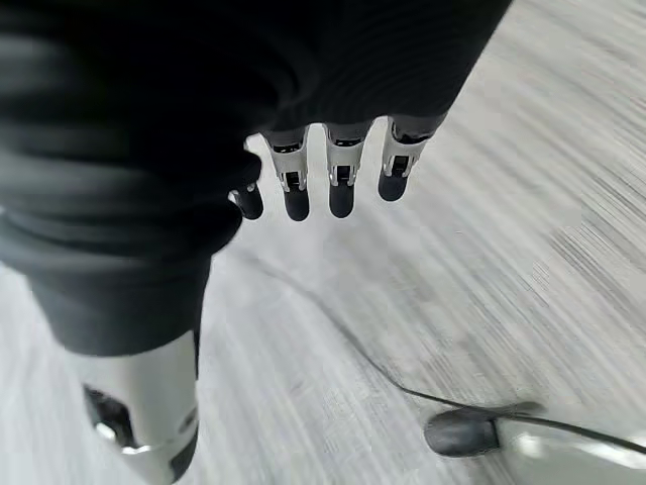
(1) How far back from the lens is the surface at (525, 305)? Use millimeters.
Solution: 566mm
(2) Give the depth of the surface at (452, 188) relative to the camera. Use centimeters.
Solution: 66.2cm
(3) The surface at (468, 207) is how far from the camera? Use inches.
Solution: 25.4in
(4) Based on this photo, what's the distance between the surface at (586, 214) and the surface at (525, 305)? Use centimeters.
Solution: 22.0cm
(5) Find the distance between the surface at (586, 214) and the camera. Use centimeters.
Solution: 60.0cm
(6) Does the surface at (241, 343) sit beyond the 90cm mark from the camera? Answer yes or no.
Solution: No
